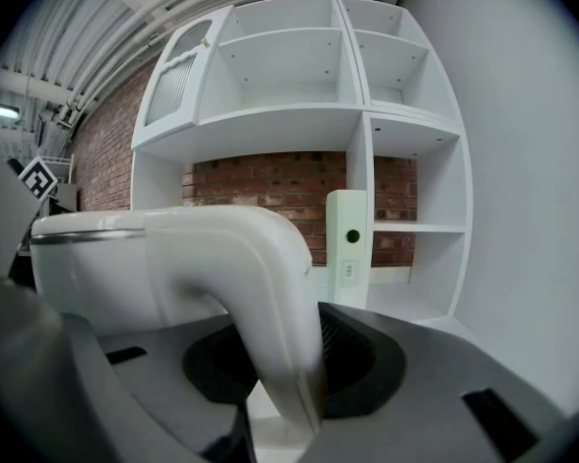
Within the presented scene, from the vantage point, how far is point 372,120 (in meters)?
0.277

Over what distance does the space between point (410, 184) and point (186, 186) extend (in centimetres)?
107.9

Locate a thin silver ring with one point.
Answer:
[80,237]

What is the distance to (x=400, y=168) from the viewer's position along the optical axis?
549mm

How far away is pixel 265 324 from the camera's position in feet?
0.189

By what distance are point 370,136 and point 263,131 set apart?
11.23 inches

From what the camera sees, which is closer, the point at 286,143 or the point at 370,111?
the point at 370,111

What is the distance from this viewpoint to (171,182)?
56.3cm

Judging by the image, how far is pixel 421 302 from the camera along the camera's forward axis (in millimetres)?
385

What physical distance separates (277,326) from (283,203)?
23.95 inches

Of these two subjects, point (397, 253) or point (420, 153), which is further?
point (397, 253)

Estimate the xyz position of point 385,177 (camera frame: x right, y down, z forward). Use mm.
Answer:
(406, -232, 566)

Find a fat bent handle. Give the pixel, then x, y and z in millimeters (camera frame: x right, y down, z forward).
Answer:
[262,281], at (-11, 20, 58)

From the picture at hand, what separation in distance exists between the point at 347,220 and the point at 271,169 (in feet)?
1.539

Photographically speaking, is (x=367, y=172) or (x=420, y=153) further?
(x=420, y=153)

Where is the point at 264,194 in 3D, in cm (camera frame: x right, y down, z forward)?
(-10.8, -16.0, 65.2)

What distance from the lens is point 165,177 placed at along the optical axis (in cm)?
52.5

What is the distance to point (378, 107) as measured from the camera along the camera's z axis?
26.0 centimetres

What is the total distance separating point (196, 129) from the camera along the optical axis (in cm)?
34.4
